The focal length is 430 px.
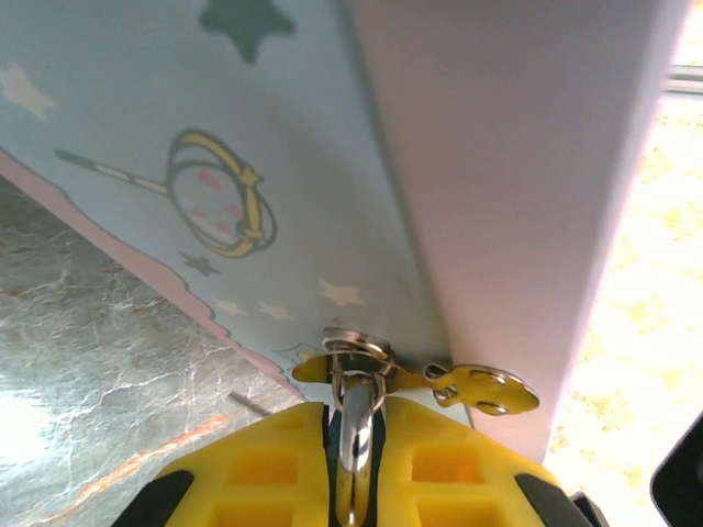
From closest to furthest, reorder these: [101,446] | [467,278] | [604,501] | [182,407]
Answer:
[467,278] → [101,446] → [182,407] → [604,501]

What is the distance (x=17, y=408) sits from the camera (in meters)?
0.102

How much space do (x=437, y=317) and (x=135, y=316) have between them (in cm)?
9.0

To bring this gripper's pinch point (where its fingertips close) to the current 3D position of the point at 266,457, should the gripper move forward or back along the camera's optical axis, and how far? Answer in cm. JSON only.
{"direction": "back", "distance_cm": 2.3}

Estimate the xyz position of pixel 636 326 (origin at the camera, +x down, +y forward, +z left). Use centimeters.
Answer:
(8.7, 60.0, -40.7)

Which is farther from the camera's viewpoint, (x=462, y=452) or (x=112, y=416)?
(x=112, y=416)

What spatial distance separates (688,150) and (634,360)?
0.312 meters

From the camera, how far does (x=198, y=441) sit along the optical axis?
15.9 centimetres

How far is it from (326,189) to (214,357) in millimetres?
114

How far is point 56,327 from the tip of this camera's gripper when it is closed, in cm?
7.5

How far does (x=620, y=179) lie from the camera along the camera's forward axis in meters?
0.044

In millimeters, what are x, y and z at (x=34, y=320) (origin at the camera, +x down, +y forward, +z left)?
(13, 99, 72)

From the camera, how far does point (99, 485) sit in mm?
129

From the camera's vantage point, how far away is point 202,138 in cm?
5.3

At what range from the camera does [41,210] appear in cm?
9.3

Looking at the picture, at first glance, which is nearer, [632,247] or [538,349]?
[538,349]

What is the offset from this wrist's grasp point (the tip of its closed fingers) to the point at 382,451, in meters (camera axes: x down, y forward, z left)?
(-0.003, -0.022, -0.005)

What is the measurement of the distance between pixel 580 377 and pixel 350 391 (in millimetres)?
652

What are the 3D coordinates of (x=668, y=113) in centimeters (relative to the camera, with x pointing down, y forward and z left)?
(-22.5, 63.7, -48.0)

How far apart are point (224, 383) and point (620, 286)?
639mm

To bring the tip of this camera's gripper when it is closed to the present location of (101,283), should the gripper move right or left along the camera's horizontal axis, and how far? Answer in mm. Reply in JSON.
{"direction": "left", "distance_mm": 64}

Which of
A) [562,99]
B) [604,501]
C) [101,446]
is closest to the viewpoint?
[562,99]

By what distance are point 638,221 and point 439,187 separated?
2.348 ft

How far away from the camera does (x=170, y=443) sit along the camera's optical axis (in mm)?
147

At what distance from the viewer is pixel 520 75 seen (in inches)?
1.52

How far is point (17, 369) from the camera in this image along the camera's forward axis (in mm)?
100

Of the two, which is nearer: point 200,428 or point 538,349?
point 538,349
